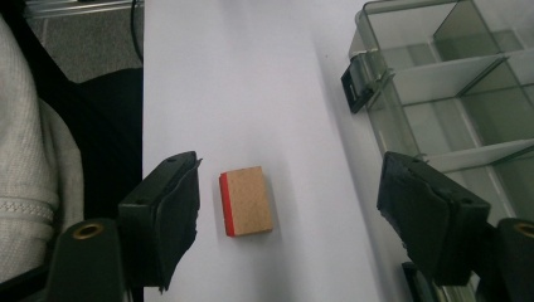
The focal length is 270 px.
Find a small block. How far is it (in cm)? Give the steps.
Pixel: (247, 201)
Edge pixels: (240, 168), (250, 233)
Size in pixels = √((250 − 240)² + (233 − 168)²) = 66 px
Real size ≈ 3.5 cm
Distance from the camera = focal length × real size / size in pixels = 270 × 3.5 / 66 = 14.3 cm
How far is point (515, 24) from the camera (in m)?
0.201
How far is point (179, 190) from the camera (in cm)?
7.8
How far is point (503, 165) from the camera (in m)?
0.157
